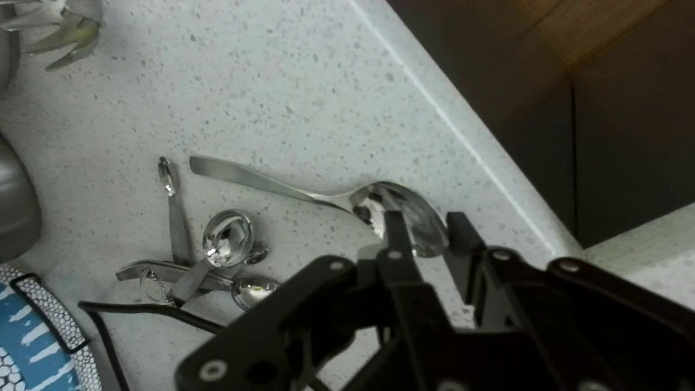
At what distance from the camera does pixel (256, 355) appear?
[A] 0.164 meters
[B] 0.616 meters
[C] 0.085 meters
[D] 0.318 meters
C

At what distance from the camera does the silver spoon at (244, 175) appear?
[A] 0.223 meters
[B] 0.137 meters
A

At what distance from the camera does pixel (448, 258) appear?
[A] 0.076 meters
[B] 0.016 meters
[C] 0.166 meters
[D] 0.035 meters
C

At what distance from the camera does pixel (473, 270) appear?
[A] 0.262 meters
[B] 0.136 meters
B

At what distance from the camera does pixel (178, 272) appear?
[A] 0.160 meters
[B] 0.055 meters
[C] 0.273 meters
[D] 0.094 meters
C

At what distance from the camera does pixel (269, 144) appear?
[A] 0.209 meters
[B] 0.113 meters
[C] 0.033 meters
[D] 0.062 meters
A

